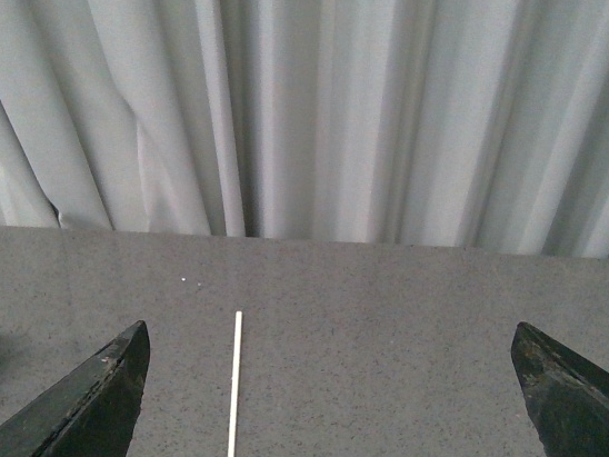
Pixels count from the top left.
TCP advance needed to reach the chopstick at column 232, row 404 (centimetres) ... 20.5
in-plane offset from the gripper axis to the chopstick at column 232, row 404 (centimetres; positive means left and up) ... [5.9, -27.9]
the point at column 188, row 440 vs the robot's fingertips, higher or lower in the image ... lower
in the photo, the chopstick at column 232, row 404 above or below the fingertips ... below
